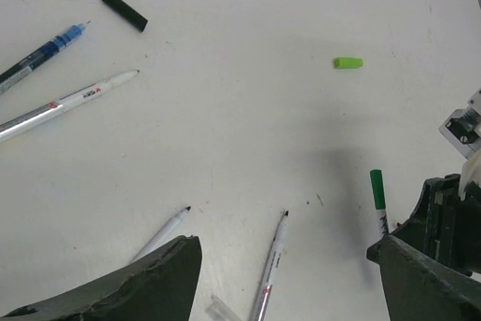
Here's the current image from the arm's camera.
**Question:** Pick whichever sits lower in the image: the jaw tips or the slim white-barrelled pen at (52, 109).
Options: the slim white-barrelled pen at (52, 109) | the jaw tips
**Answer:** the jaw tips

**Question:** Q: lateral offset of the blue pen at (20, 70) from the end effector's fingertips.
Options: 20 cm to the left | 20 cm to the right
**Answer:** 20 cm to the left

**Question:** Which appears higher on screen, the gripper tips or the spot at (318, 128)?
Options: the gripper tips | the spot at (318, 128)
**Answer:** the spot at (318, 128)

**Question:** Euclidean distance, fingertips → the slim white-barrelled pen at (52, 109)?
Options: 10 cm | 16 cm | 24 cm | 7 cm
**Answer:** 24 cm

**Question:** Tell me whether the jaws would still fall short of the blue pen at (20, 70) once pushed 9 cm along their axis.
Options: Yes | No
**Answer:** Yes

